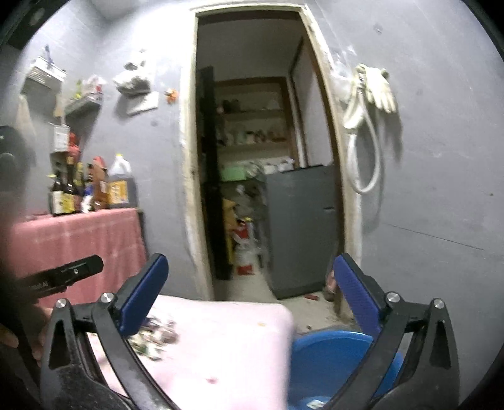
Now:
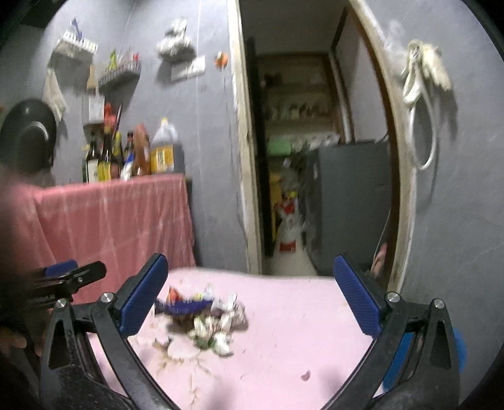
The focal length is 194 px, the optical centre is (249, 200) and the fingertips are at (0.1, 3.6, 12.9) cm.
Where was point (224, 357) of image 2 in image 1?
[154, 360]
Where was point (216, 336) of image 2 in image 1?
[148, 344]
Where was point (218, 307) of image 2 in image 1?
[154, 322]
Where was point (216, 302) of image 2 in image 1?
[153, 319]
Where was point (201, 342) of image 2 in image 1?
[138, 348]
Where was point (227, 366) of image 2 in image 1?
[156, 367]
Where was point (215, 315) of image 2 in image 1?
[149, 329]
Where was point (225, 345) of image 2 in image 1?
[154, 351]
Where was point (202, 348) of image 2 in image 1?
[140, 354]
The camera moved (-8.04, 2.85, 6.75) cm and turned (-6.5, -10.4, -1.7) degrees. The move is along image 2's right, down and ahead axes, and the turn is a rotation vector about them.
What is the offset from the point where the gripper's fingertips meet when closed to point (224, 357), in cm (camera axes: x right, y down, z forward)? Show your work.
Match in image 1: (154, 360)
Lens distortion: too large to triangulate
Estimated depth ≈ 17.7 cm
Right of the camera ≈ -3.0 cm
Down from the camera ≈ 19.1 cm
Offset = (right, down, depth) - fingertips = (-3.0, 19.1, 17.7) - (0.1, 3.6, 12.9) = (-3.1, 15.5, 4.8) cm
If I closed now, would that point be between the fingertips? no
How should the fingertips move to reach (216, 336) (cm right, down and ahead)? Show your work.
Match in image 1: (148, 344)
Lens distortion: too large to triangulate
Estimated depth ≈ 19.8 cm
Right of the camera ≈ -4.1 cm
Down from the camera ≈ 17.1 cm
Offset = (right, down, depth) - fingertips = (-4.1, 17.1, 19.8) - (0.1, 3.6, 12.9) = (-4.2, 13.5, 6.9) cm
If I closed now, would that point be between the fingertips? no
